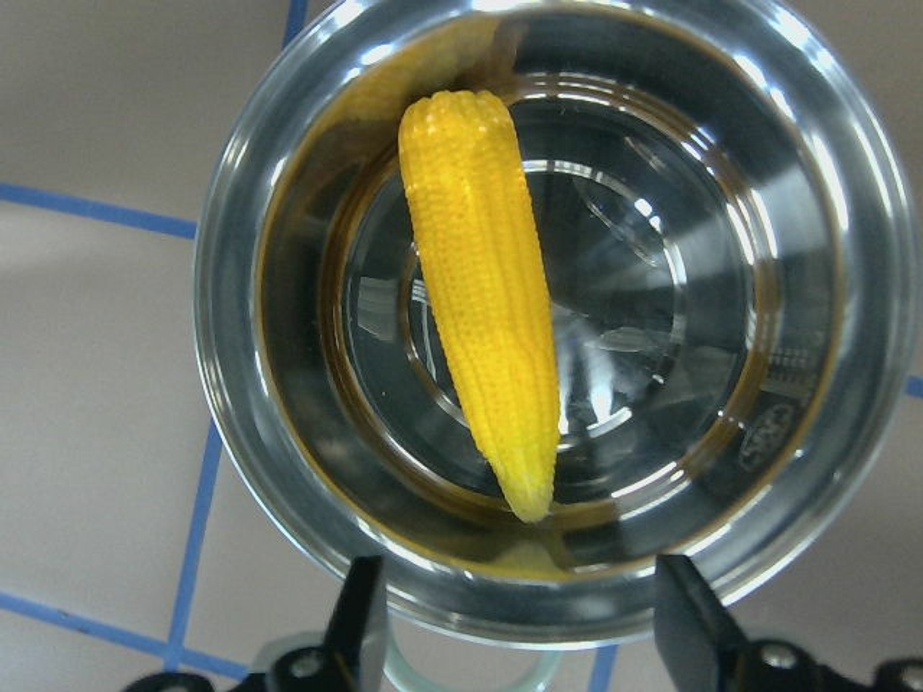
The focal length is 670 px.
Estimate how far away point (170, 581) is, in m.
0.376
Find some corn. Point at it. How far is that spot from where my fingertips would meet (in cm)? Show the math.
Where the fingertips would meet: at (516, 587), depth: about 16.0 cm
Corn: at (476, 237), depth: about 25.5 cm
Forward = object depth - fingertip depth = 25.5 - 16.0 = 9.5 cm
Right of the fingertips: about -0.8 cm
Down from the fingertips: about -10.0 cm
Distance = sqrt(forward^2 + right^2 + down^2) = sqrt(9.5^2 + (-0.8)^2 + (-10.0)^2) = 13.8 cm
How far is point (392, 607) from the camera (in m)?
0.226
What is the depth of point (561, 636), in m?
0.218
